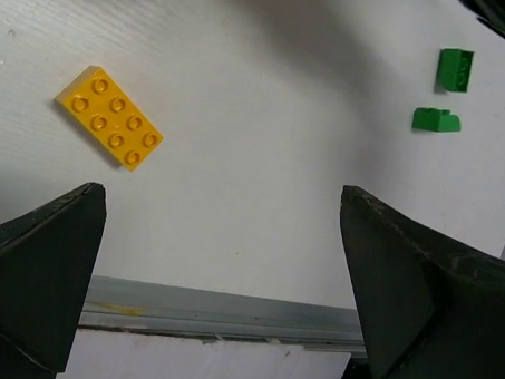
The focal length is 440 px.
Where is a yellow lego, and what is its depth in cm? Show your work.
Location: (94, 100)
Edge pixels: (74, 80), (149, 154)
Apparent size = √((149 − 74)² + (154 − 80)²) = 105 px
Actual size ≈ 6.6 cm
Distance = focal length × actual size / apparent size = 440 × 6.6 / 105 = 27.7 cm
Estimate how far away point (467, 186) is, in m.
0.596
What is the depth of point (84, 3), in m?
0.264
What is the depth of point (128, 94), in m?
0.292
